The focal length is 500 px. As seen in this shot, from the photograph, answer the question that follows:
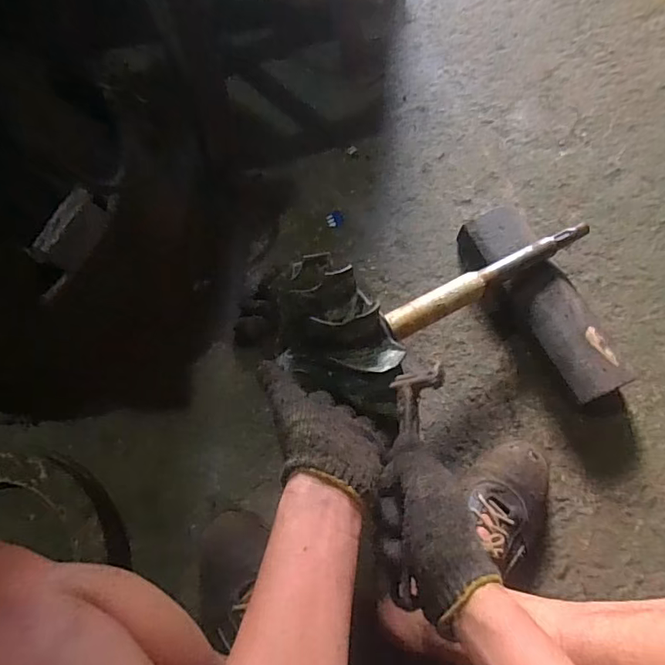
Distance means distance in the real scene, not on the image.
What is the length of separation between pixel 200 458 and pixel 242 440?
0.205 ft

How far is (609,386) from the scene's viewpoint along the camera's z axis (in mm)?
630

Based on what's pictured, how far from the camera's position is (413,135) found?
0.843m

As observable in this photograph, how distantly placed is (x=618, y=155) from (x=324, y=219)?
486 millimetres

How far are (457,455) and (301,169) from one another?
20.44 inches

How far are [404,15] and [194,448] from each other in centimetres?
85.2

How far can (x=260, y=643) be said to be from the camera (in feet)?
1.049

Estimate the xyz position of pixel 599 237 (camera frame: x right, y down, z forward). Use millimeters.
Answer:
(410, -145, 765)

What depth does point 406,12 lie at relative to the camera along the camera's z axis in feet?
3.043

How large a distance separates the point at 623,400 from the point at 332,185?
0.542 meters

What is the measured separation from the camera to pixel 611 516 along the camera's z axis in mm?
650

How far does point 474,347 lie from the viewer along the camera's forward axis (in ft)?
2.378

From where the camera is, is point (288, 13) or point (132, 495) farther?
point (288, 13)

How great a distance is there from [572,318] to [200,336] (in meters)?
0.516

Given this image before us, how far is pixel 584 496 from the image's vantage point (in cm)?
65.9

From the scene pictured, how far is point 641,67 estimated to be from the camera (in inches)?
33.74

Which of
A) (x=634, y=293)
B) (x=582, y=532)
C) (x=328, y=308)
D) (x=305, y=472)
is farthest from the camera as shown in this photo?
(x=634, y=293)

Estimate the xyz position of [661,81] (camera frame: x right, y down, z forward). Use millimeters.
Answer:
(557, -425, 843)

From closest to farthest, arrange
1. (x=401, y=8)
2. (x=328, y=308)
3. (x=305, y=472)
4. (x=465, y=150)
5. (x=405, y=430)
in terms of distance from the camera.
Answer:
(x=305, y=472)
(x=405, y=430)
(x=328, y=308)
(x=465, y=150)
(x=401, y=8)

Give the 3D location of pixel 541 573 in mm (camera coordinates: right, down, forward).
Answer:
(262, 303, 627)

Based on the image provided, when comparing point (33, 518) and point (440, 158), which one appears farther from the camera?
point (440, 158)

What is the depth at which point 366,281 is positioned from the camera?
768 mm

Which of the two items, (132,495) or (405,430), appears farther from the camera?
(132,495)
